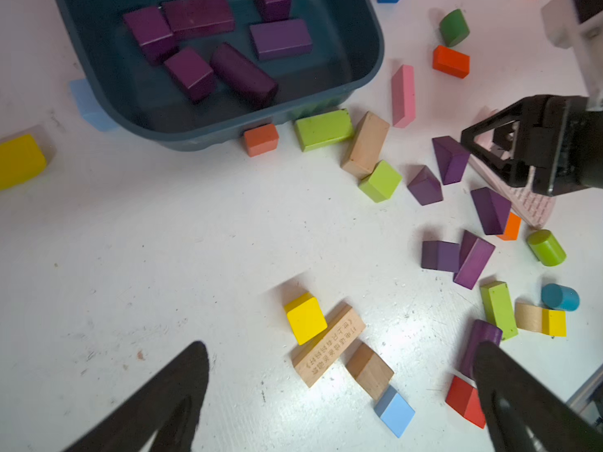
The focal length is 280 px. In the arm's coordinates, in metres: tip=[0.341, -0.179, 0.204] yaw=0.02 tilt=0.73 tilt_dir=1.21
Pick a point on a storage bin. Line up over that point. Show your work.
Storage bin: pixel (200, 135)
Where the gripper would land: (280, 296)
Error right in the picture ≈ -0.071 m
Error up in the picture ≈ 0.117 m
Picture right, in the arm's axes = (cos(yaw), sin(yaw)) = (cos(0.02), sin(0.02)) = (1.000, 0.020)
Picture up, in the arm's axes = (-sin(yaw), cos(yaw)) = (-0.020, 1.000)
Move = error right × picture right + error up × picture up = -0.071 × (1.000, 0.020) + 0.117 × (-0.020, 1.000) = (-0.073, 0.116) m
Target = tip + move = (0.341, -0.179) + (-0.073, 0.116) = (0.268, -0.063) m
Length of the move = √((-0.073)² + 0.116²) = 0.137 m
Lined up before moving (within 0.02 m)? 0.137 ≥ 0.02, so no
